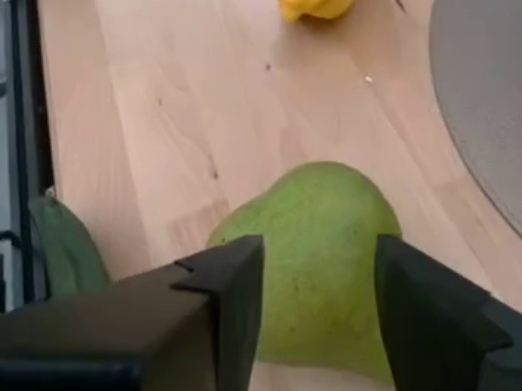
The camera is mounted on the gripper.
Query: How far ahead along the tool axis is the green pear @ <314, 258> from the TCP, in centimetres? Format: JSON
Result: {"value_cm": 3.6}
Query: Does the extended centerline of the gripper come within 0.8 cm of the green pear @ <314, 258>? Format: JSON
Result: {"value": false}
